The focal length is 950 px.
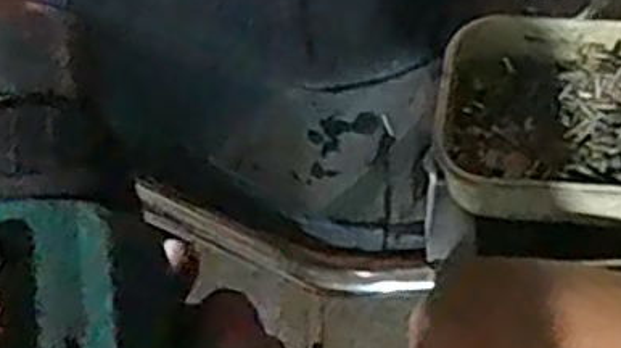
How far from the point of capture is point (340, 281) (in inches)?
22.44

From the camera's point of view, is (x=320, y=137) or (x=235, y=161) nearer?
(x=235, y=161)

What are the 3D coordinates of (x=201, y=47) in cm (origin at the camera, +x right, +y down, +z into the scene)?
(-6.4, -7.4, 56.0)

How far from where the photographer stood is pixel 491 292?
0.467 meters

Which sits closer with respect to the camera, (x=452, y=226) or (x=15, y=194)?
(x=15, y=194)

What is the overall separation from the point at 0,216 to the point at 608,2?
56.1cm

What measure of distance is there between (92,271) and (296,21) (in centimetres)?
38.2

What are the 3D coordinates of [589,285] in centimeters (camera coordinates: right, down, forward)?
(13.8, 5.5, 47.0)

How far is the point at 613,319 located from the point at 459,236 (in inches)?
6.17

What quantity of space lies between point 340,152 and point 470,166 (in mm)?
84

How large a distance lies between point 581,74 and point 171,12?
0.855 feet

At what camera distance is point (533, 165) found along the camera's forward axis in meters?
0.591

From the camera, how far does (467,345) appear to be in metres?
0.456

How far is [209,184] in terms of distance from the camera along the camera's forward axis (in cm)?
54.1

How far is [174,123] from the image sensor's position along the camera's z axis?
1.764 ft

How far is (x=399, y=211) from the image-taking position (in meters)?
0.603

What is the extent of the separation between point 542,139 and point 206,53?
0.216m

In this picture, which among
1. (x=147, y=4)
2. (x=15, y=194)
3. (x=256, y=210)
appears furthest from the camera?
(x=256, y=210)

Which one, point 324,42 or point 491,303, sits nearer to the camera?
point 491,303

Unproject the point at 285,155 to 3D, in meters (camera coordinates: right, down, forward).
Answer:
(-0.015, -0.012, 0.592)

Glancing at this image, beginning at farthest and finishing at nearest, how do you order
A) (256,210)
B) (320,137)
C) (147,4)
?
(320,137) > (256,210) > (147,4)

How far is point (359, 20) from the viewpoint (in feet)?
2.015

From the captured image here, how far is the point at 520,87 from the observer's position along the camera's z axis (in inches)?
24.12
